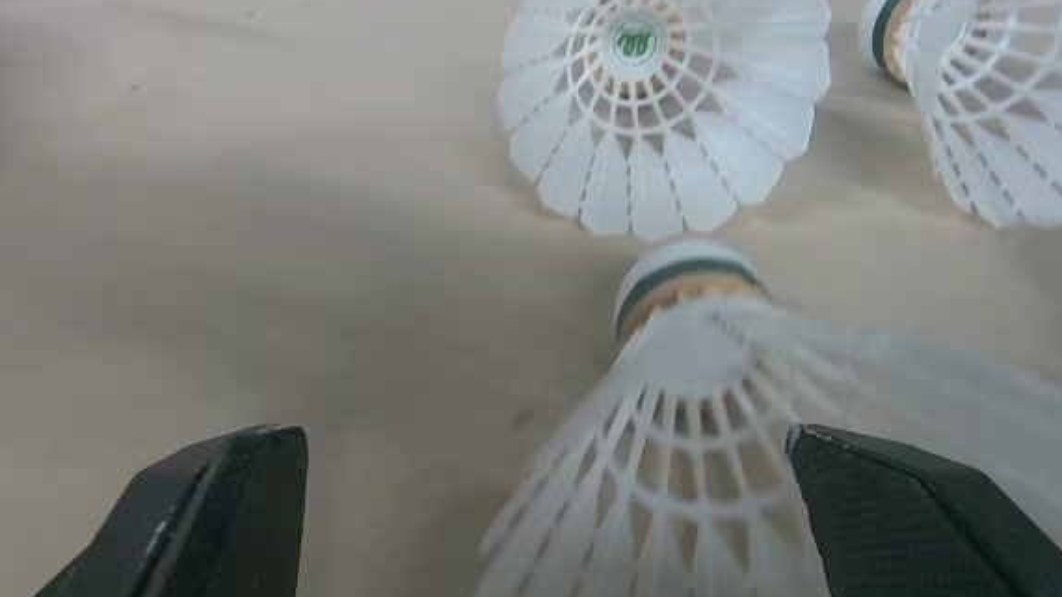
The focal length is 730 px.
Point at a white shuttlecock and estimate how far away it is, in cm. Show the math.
Pixel: (666, 58)
Edge pixels: (501, 86), (828, 86)
Size in the image = 828 - 501 = 327 px
True size ≈ 7.7 cm
Distance = focal length * true size / size in the image = 730 * 7.7 / 327 = 17.2 cm
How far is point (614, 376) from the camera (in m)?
0.131
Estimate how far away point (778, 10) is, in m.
0.165
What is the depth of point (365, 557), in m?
0.114
